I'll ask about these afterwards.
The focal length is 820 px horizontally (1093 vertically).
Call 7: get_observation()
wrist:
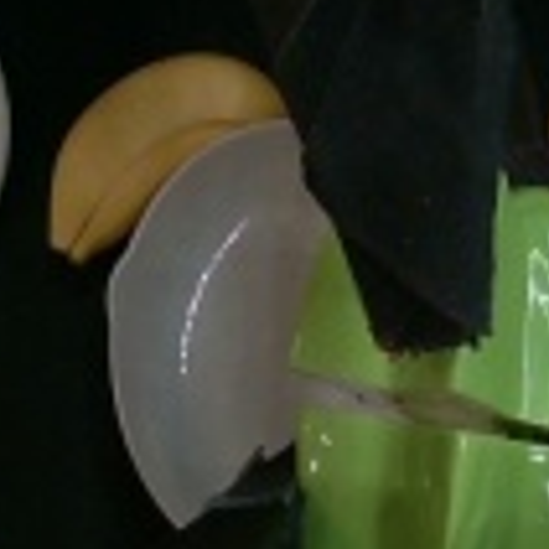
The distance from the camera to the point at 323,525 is 11 cm.
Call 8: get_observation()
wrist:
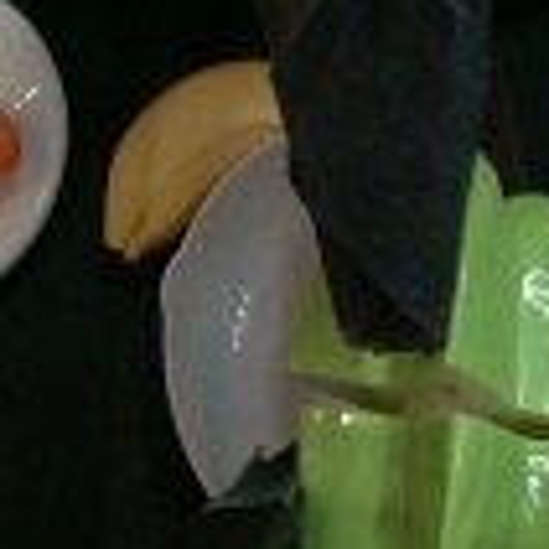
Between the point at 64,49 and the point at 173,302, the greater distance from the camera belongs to the point at 64,49.
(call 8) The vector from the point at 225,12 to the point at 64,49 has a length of 6 cm.
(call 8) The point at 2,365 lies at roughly 28 cm from the camera.
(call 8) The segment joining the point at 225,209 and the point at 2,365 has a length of 8 cm.
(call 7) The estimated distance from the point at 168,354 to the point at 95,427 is 3 cm.
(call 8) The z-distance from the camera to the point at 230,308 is 28 cm.
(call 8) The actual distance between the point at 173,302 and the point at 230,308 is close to 2 cm.
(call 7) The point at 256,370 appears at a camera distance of 27 cm.
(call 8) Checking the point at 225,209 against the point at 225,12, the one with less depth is the point at 225,209.
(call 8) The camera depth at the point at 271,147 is 28 cm.
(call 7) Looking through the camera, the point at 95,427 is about 27 cm away.
